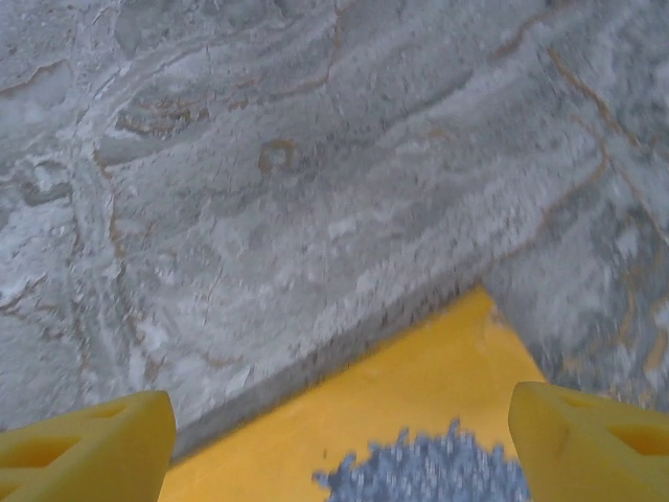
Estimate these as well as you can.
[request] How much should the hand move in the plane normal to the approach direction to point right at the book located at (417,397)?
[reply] right by 2.6 cm, down by 2.8 cm
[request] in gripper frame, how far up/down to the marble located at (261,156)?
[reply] up by 3.9 cm
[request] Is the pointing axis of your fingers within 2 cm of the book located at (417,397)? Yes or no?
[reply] no
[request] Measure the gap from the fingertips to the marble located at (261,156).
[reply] 9.6 cm
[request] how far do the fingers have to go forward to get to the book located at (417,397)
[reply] 3.1 cm
